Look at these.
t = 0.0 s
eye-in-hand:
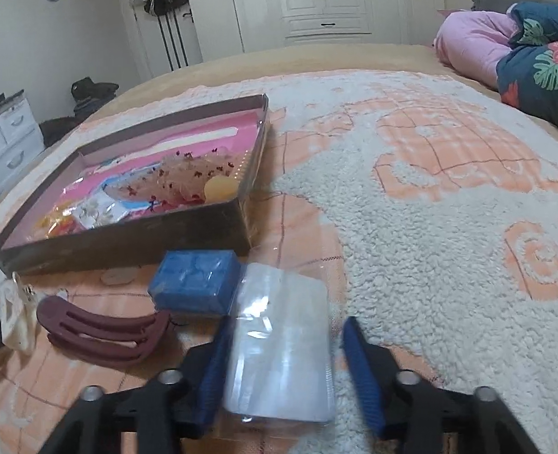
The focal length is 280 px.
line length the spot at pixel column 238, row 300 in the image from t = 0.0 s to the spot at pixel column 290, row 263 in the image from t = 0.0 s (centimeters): 4.4
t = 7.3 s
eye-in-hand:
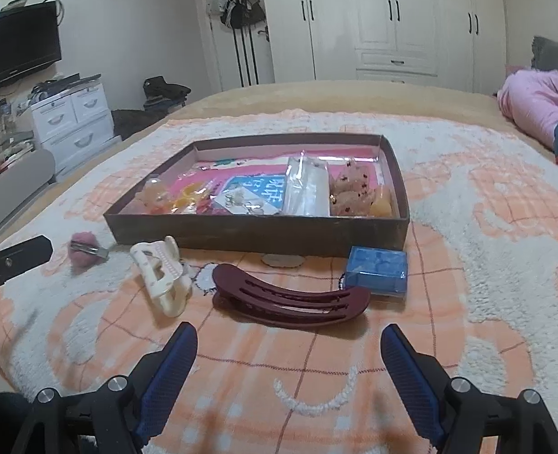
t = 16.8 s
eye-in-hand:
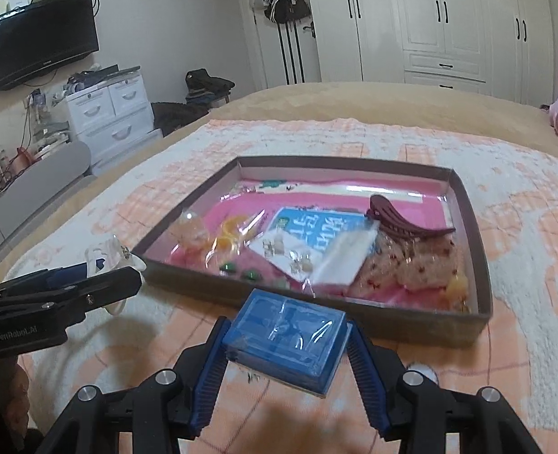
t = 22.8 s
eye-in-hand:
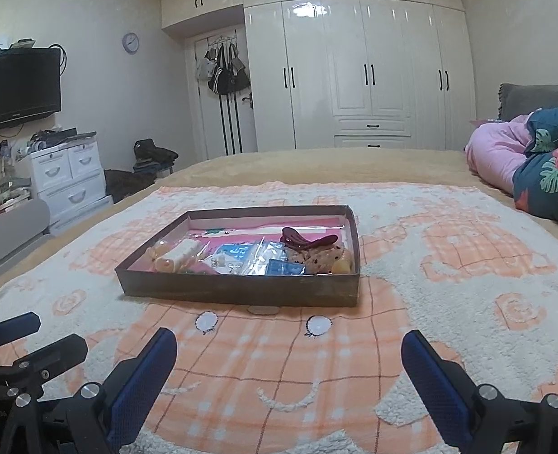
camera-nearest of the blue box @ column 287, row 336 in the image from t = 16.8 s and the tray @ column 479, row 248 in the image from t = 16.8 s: blue box
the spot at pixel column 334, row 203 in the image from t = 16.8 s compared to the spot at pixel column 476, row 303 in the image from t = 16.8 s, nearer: spot at pixel column 476, row 303 in the image from t = 16.8 s
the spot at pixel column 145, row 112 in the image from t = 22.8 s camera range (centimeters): 248.8
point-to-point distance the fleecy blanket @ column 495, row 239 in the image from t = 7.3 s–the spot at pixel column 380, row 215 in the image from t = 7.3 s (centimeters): 12.4
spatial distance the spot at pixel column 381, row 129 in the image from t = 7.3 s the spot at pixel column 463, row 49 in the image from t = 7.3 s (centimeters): 257.5
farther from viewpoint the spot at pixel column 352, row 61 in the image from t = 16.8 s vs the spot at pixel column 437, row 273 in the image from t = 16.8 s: spot at pixel column 352, row 61 in the image from t = 16.8 s
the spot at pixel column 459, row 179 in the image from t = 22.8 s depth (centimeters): 83.8
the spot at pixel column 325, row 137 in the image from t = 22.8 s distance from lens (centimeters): 273.0
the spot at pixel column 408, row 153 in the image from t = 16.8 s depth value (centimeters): 41.6
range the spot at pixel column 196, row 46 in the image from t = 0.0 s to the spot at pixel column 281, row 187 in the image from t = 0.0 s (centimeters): 327.5
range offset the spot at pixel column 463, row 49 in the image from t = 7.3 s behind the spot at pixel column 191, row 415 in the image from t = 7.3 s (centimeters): 169.4
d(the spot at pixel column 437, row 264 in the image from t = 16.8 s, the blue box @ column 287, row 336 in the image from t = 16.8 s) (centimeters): 14.5
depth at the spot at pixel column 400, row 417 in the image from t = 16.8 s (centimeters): 5.5
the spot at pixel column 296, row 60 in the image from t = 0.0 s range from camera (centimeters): 80.2
